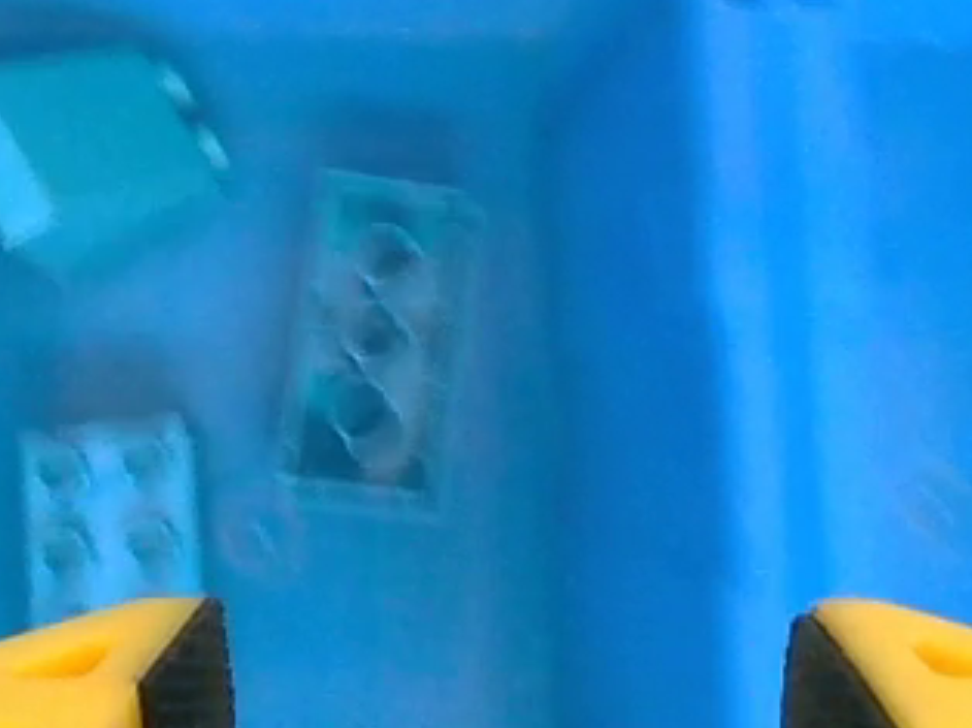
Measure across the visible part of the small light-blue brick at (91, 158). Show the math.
Actual span: about 4.2 cm
Endpoints: (39, 59), (137, 245)
Apparent span = sqrt((137 - 39)^2 + (245 - 59)^2) = 210 px
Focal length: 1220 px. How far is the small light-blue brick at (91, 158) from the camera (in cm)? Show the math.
Distance from the camera = focal length * actual span / apparent span = 1220 * 4.2 / 210 = 24.4 cm
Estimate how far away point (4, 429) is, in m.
0.249
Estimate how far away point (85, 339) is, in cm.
25.7
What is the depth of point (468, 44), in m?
0.273
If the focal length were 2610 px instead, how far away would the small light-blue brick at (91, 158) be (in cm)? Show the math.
Distance from the camera = focal length * actual span / apparent span = 2610 * 4.2 / 210 = 52.2 cm
